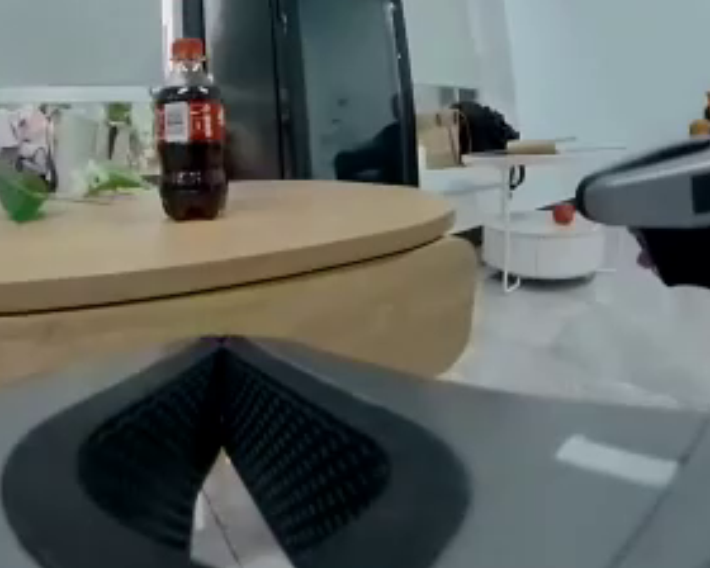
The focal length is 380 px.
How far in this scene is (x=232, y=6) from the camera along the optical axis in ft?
2.525

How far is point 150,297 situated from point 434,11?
2.157m

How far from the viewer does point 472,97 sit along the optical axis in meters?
2.073

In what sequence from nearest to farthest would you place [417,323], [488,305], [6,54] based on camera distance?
[417,323] < [6,54] < [488,305]

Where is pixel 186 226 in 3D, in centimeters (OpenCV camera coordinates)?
(-12.8, -4.0, 27.6)

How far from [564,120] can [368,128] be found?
2128 millimetres

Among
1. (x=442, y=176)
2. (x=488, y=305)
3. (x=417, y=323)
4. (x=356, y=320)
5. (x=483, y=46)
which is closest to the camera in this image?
(x=356, y=320)

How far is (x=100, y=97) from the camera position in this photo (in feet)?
3.017

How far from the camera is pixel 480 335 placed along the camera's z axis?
3.770ft

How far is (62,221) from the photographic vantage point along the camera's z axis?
0.902 ft

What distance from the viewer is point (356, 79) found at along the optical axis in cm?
79.7

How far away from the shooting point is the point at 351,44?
0.765 metres

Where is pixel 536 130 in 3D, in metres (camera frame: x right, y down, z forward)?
(1.083, -0.798, 2.125)

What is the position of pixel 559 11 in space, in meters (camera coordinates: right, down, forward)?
(1.552, -1.692, 2.221)

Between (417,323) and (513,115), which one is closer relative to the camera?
(417,323)

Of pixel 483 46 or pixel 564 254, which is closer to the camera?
pixel 564 254

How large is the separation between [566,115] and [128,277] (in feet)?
9.470

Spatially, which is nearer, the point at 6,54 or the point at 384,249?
the point at 384,249

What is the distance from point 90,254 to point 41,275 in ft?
0.141

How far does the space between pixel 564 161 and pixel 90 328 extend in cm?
132.0

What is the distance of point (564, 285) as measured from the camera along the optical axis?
144.5 cm

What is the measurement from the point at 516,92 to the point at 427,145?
0.730 metres

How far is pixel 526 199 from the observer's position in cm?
221.1
